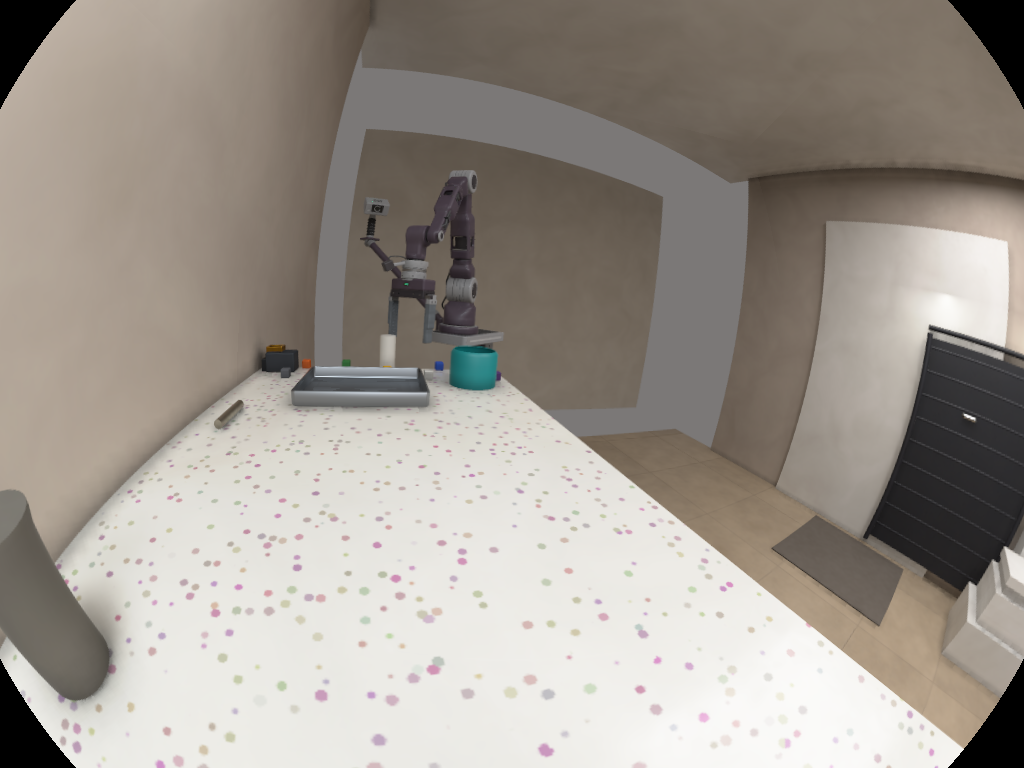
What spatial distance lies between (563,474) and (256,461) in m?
0.396

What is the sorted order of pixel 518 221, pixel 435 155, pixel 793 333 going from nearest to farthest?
1. pixel 793 333
2. pixel 435 155
3. pixel 518 221

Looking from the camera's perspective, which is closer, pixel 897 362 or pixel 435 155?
pixel 897 362

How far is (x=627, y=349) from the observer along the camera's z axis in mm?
3762

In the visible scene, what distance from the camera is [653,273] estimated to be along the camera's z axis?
142.62 inches

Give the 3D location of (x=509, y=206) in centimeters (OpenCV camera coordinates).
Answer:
(-2.3, -161.8, 291.6)

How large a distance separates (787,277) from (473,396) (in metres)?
2.763

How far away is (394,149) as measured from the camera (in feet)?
7.984

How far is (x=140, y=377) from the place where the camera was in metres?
0.265

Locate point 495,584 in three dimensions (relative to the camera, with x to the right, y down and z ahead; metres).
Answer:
(-0.013, 0.157, 0.243)

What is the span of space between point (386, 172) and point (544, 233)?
155.5cm

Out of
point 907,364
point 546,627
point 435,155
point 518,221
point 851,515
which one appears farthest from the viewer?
point 518,221

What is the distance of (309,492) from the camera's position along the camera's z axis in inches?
12.57

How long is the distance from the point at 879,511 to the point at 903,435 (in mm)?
506

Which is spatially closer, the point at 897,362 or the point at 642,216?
the point at 897,362

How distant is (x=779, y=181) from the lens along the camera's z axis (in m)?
1.962

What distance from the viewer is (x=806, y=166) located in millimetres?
1629

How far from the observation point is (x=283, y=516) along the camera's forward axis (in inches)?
10.68

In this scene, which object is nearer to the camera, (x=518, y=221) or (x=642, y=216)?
(x=518, y=221)

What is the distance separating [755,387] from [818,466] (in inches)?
34.28

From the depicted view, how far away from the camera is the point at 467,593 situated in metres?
0.231

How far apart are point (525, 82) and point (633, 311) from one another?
2.626 metres

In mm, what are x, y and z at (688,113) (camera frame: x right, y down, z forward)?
(1161, -1779, 1612)
